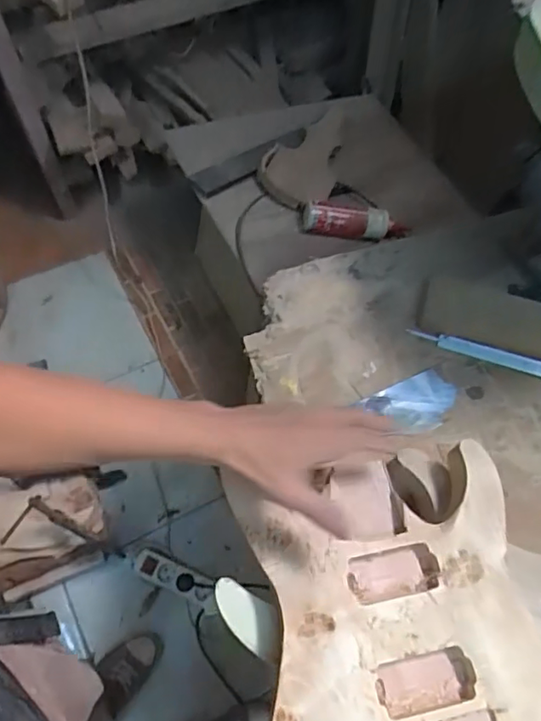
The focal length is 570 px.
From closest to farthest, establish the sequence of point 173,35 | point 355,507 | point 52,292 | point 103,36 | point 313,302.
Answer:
1. point 355,507
2. point 313,302
3. point 103,36
4. point 173,35
5. point 52,292

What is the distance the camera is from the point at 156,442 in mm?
430

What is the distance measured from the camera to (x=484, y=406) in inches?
27.36

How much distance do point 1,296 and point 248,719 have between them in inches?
44.78

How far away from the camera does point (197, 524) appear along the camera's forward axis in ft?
4.19

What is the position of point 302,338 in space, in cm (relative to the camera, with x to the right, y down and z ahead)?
(4.0, -2.8, 72.4)

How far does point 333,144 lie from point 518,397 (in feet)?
3.01

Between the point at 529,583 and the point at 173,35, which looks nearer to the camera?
the point at 529,583

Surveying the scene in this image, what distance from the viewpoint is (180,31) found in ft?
4.43

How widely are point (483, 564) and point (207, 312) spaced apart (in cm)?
115.5

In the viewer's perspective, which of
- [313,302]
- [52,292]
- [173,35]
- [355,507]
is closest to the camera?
[355,507]

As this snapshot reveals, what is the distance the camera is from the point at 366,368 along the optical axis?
2.328 ft

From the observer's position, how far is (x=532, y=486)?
2.146ft

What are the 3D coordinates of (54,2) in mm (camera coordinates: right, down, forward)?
(-402, -663, 1058)

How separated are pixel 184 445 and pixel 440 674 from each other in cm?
30.1

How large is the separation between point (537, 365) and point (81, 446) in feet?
1.86

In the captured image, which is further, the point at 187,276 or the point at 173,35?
the point at 187,276

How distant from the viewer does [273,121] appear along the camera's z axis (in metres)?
1.46

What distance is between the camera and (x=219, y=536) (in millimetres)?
1243

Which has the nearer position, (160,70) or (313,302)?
(313,302)

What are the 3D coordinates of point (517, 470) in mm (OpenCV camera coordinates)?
(287, 128, 662)

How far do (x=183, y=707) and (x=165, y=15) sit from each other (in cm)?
149.8

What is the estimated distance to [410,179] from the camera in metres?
1.41
